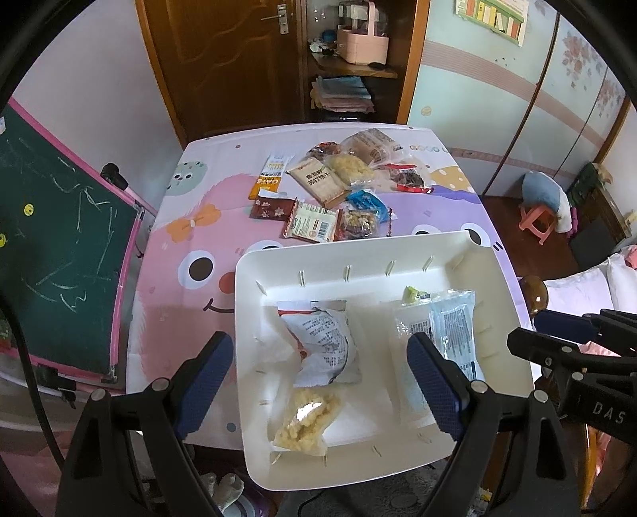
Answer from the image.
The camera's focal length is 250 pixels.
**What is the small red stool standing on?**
The dark wooden floor.

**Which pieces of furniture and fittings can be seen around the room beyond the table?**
There is a wooden door, a shelf unit, a green chalkboard, a small red stool and pale patterned sliding panels.

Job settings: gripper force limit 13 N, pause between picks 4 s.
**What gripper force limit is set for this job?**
The gripper force limit is 13 N.

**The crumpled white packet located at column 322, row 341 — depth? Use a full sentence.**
The crumpled white packet located at column 322, row 341 appears at a camera distance of 23.4 cm.

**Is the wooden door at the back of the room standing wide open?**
No, the wooden door is shut.

